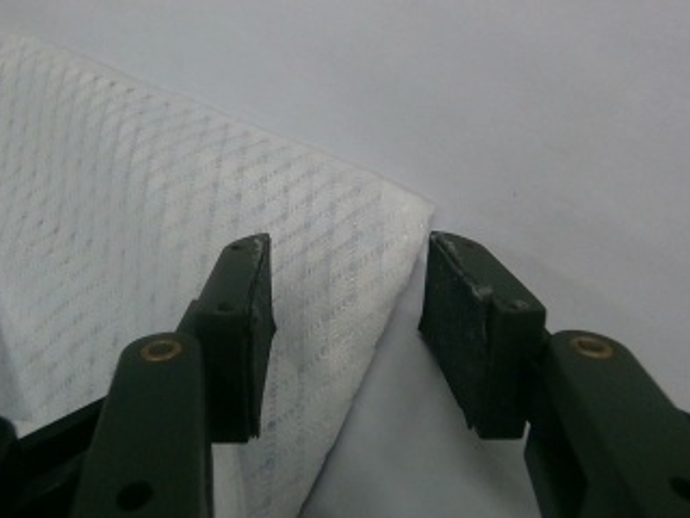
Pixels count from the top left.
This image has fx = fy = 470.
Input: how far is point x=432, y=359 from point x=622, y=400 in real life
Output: 5.1 cm
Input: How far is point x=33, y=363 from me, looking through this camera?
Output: 11.8 cm
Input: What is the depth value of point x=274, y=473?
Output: 10.2 cm
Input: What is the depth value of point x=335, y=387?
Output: 10.7 cm
